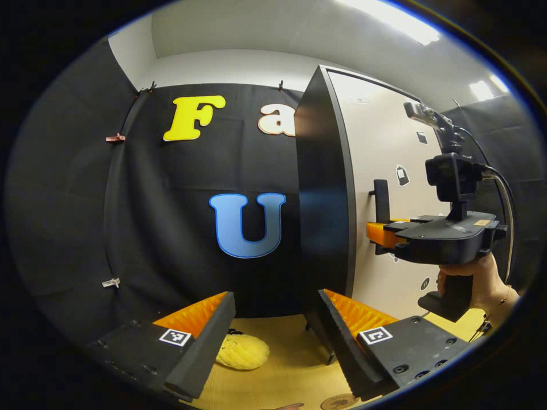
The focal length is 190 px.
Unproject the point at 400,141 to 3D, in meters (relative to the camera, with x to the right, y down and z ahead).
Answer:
(0.298, -0.171, 0.329)

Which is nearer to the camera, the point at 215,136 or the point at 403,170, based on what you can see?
the point at 403,170

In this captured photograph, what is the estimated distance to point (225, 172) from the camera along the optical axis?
736 millimetres

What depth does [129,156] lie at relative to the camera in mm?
634

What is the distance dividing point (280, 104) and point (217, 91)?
0.358 metres

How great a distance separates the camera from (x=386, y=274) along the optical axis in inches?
11.84

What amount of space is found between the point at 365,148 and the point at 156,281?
0.929 metres

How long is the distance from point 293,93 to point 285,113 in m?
0.216

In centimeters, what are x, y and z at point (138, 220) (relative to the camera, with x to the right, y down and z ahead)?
(-58.3, 7.5, 63.1)

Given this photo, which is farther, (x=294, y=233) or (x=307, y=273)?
(x=294, y=233)

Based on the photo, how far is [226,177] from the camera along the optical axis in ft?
2.410

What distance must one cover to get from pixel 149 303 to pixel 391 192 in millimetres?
1048

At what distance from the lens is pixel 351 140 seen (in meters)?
0.312

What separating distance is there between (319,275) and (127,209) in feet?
2.668

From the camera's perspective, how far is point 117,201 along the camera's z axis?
60.7 cm

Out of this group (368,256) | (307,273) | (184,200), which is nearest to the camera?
(368,256)

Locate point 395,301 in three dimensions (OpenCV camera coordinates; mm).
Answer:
(288, 257, 301)

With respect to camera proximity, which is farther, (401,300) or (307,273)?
(307,273)

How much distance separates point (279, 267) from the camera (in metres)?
0.744

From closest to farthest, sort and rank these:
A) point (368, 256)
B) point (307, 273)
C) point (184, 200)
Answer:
point (368, 256), point (307, 273), point (184, 200)

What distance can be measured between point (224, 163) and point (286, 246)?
1.588 ft

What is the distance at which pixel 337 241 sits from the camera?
1.119 ft

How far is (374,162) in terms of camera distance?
1.030 feet
